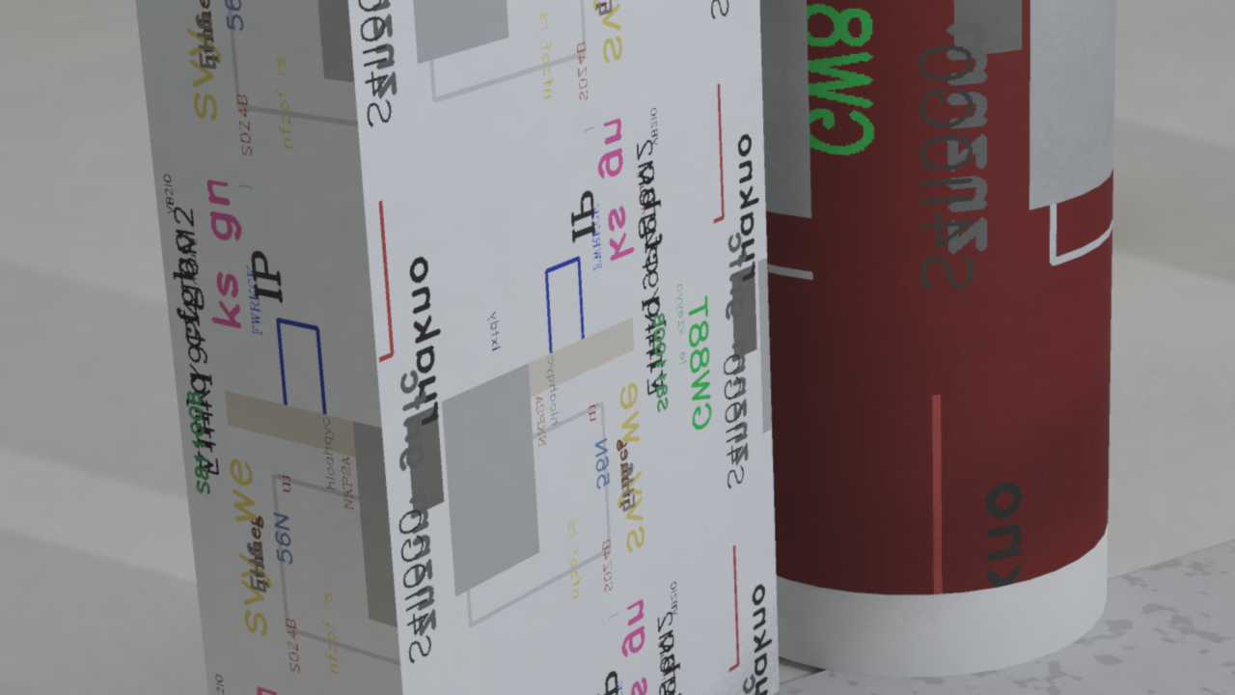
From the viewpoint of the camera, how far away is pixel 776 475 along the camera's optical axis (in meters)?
0.435

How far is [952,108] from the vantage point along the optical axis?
15.93 inches

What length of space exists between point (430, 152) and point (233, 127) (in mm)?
25

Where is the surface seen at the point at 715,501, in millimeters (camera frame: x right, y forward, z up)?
(15, 389, -23)

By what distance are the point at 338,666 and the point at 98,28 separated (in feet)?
2.344

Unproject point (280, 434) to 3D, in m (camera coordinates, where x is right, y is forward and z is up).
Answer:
(-0.044, 0.338, -0.011)

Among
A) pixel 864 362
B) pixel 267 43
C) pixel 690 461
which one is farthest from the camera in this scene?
pixel 864 362

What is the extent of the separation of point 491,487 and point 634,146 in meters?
0.052

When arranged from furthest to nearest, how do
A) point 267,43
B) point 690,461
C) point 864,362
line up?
point 864,362
point 690,461
point 267,43

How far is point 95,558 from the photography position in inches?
19.86

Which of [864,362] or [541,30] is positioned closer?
[541,30]

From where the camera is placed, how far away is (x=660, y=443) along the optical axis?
37.5 centimetres

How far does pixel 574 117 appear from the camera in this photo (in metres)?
0.347

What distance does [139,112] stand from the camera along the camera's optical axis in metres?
0.874

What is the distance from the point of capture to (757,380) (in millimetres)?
393

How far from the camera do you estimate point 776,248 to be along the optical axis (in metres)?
0.421

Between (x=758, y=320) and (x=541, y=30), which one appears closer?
(x=541, y=30)

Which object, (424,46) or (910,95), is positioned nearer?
(424,46)

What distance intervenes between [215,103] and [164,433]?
0.252m

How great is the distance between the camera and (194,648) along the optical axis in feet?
1.518

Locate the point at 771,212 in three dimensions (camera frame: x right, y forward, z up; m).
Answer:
(0.025, 0.420, 0.022)

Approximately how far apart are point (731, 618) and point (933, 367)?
0.055 m
